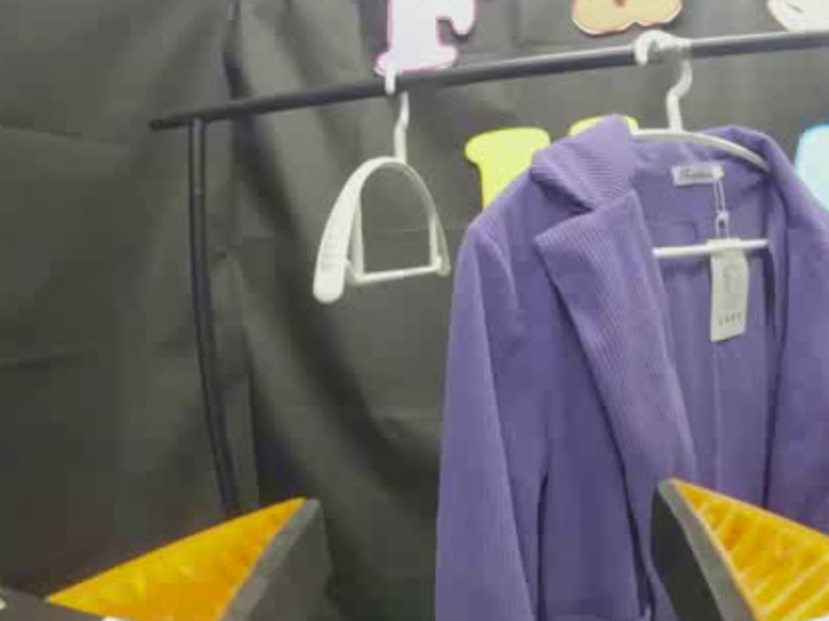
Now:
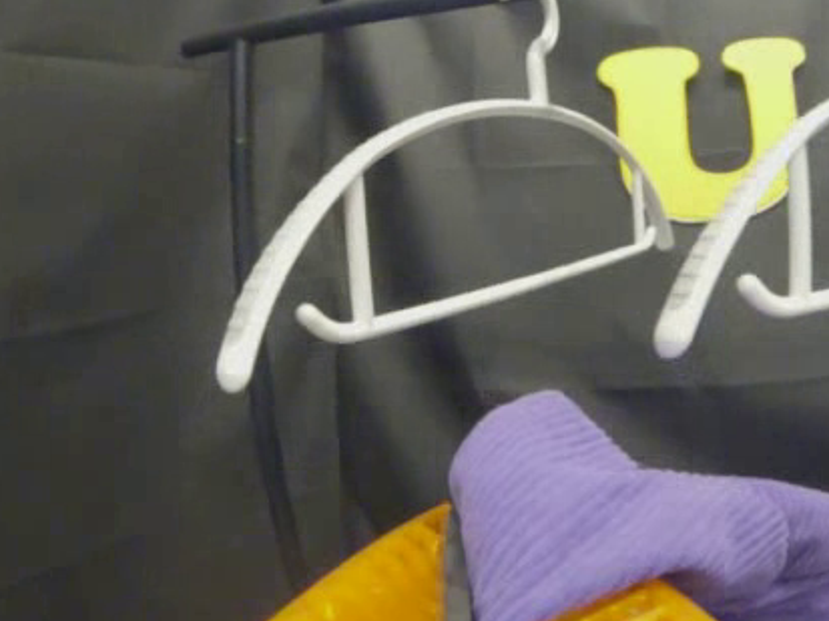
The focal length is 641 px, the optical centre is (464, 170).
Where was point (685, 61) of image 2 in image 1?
[537, 138]
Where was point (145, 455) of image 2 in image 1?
[89, 475]
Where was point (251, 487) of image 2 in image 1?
[180, 509]
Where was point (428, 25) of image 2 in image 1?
[324, 114]
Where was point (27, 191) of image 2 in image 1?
out of view
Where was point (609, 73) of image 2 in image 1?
[474, 151]
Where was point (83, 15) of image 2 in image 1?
[38, 91]
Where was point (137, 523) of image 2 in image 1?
[84, 537]
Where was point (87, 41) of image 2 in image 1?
[41, 114]
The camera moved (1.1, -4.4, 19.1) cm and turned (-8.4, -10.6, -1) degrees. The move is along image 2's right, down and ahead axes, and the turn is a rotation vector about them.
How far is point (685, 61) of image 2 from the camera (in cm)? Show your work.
In image 1: (537, 138)
Lens distortion: too large to triangulate
Depth by eye ≈ 97.3 cm
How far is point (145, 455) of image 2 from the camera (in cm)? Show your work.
In image 1: (89, 475)
Lens distortion: too large to triangulate
Depth by eye ≈ 70.6 cm
